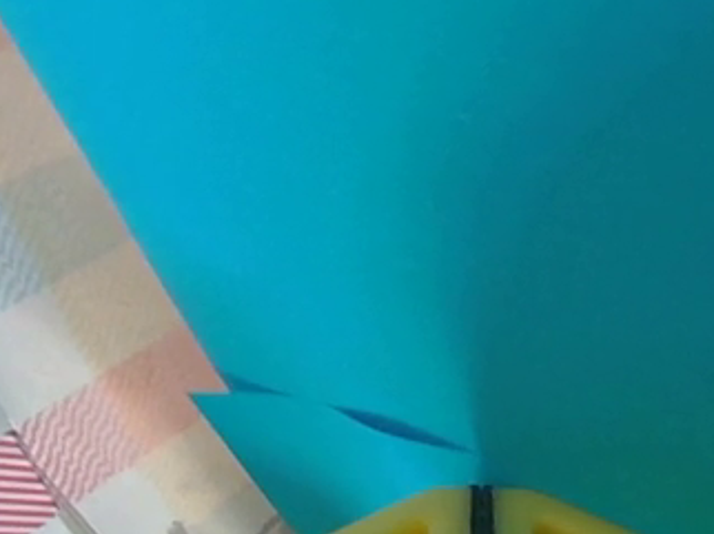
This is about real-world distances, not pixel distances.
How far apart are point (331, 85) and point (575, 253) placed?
0.03 meters

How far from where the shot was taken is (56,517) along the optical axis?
2.432 ft

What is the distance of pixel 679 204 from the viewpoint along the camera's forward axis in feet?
0.17

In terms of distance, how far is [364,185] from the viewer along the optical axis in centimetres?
8.0

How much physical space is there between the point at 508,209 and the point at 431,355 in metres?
0.03

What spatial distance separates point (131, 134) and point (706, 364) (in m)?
0.09

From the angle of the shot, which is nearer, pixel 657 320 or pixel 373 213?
pixel 657 320

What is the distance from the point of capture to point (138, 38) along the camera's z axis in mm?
102

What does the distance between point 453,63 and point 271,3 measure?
22mm

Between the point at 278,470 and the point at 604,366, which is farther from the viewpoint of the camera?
the point at 278,470

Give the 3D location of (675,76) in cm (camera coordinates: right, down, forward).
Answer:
(1.8, -1.1, 4.7)

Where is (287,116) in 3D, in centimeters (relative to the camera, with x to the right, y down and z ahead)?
(-0.7, -1.5, 8.5)

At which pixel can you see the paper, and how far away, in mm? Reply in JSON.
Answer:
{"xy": [373, 74], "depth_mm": 70}

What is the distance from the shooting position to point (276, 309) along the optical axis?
0.380 feet

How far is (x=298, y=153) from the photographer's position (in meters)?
0.09

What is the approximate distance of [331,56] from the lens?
7.3cm

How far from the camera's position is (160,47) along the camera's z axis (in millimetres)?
98

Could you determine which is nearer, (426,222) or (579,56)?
(579,56)
